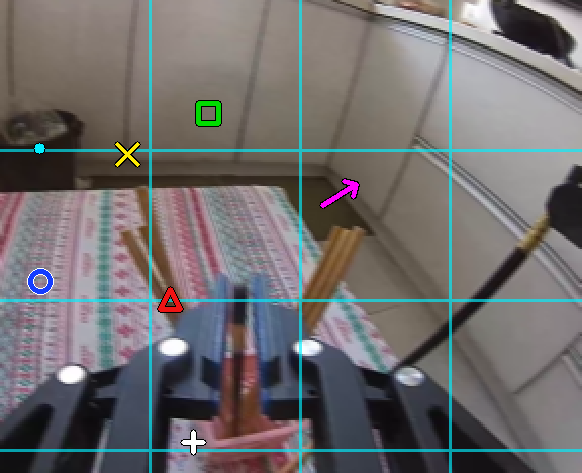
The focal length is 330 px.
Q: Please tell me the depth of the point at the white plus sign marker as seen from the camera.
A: 0.251 m.
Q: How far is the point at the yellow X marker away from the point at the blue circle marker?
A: 0.762 m.
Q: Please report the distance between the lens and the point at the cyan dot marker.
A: 0.592 m.
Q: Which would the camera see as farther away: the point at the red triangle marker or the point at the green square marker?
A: The point at the green square marker.
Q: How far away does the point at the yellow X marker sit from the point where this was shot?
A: 0.957 m.
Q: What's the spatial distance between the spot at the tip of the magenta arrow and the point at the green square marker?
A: 0.583 m.
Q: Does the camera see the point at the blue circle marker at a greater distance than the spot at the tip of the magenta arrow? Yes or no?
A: No.
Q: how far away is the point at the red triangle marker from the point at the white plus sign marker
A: 0.162 m.
